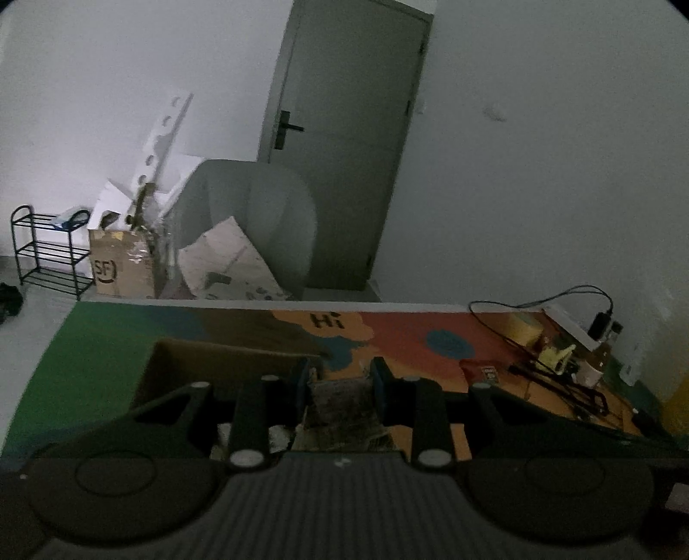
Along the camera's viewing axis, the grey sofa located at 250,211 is 1.015 meters out.
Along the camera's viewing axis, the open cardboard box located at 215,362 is 0.257 meters out.
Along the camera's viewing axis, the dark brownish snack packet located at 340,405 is 0.127 meters out.
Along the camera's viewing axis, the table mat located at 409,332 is 0.544 meters out.
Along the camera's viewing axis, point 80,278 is 1.523 meters out.
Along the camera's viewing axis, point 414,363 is 0.465 meters out.
